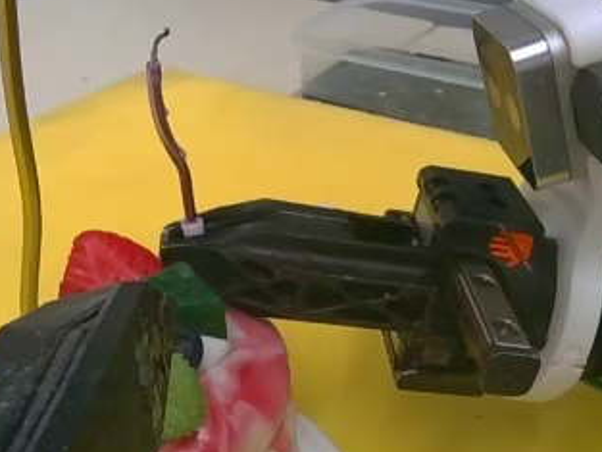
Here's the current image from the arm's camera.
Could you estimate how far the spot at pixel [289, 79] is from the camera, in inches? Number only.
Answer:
23
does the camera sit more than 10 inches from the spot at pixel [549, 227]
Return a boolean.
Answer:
False
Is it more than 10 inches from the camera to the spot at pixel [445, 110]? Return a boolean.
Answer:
True
